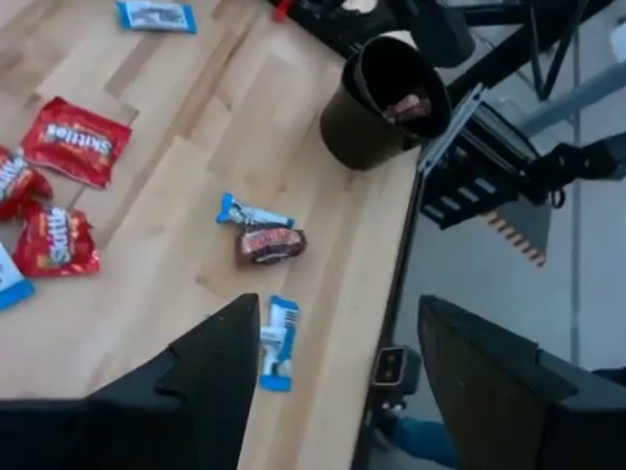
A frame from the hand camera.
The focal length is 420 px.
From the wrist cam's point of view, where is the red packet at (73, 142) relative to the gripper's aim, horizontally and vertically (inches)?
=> 9.0 to the left, then 0.2 up
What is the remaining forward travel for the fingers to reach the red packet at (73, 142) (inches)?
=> 12.2
